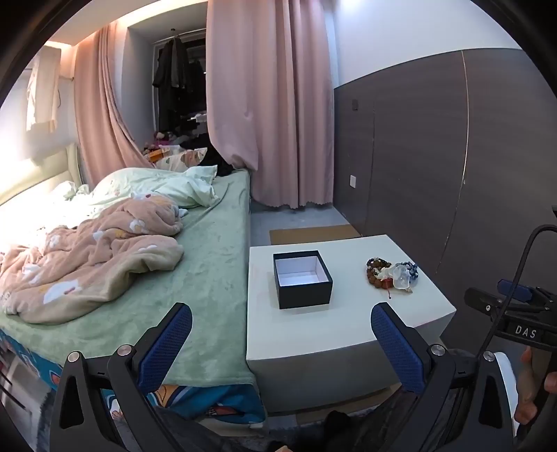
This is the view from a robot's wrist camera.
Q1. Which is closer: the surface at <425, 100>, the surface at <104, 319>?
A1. The surface at <104, 319>.

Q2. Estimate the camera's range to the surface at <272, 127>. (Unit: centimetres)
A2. 160.5 cm.

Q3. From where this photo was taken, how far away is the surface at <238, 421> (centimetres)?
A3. 32.0 cm.

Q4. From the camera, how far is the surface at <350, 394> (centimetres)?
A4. 45.8 cm.

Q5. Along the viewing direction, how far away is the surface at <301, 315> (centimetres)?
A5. 39.2 cm.

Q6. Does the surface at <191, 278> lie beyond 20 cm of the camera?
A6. Yep.

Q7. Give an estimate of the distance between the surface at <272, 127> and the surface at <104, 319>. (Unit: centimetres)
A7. 172.7 cm.

